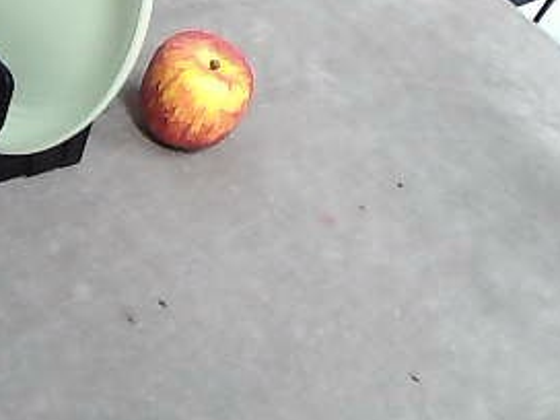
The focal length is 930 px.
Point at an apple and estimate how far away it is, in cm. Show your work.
Position in the image: (196, 83)
Edge pixels: (170, 147), (219, 38)
Size in pixels = √((219 - 170)² + (147 - 38)²) = 120 px
Real size ≈ 7.8 cm
Distance = focal length · real size / size in pixels = 930 · 7.8 / 120 = 60.5 cm
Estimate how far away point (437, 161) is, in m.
0.743
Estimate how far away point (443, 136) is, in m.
0.769
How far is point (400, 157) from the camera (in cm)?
72.9
